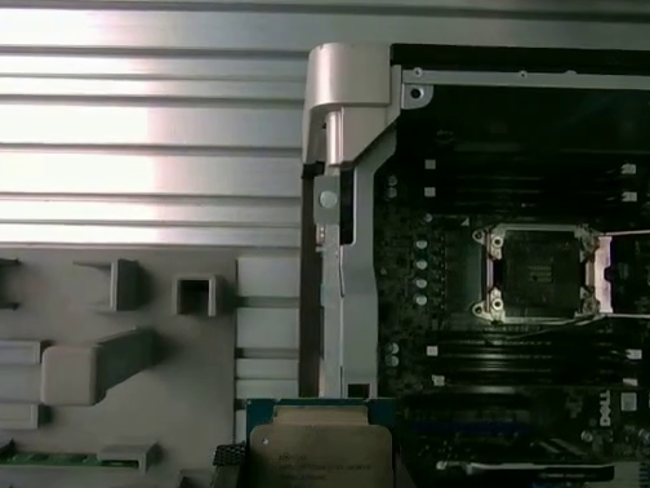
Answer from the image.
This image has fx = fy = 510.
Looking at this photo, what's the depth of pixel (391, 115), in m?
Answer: around 0.245 m
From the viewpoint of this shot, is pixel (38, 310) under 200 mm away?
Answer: no
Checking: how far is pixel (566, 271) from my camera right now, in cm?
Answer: around 39.4 cm
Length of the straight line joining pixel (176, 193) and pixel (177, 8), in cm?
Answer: around 15.2 cm
